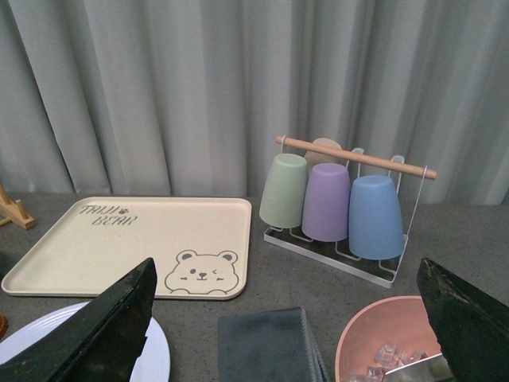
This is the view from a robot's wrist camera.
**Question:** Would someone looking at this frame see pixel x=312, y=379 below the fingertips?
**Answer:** Yes.

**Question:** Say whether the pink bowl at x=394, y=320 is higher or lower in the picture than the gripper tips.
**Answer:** In the picture, the pink bowl at x=394, y=320 appears lower than the gripper tips.

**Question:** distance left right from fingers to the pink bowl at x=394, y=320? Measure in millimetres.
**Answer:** Should be 144 millimetres right.

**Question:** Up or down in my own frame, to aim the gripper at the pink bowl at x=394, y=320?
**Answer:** You'd move down.

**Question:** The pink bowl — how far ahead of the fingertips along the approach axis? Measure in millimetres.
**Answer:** 152 millimetres forward.

